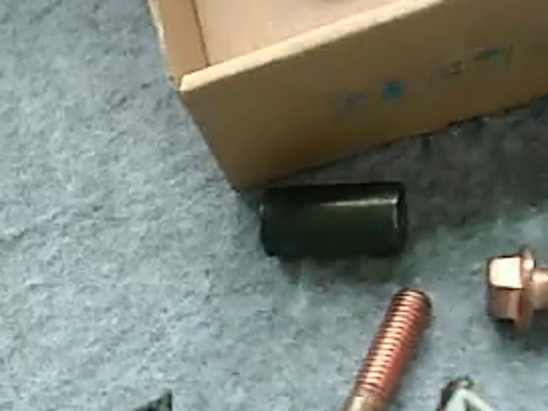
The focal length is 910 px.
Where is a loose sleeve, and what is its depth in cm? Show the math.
Location: (333, 220)
Endpoints: (261, 224), (408, 217)
Size in the image = √((408 - 261)² + (224 - 217)²) = 147 px
True size ≈ 3.6 cm
Distance from the camera = focal length × true size / size in the image = 910 × 3.6 / 147 = 22.3 cm
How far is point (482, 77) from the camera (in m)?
0.215
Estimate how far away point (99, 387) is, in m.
0.238
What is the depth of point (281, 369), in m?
0.226
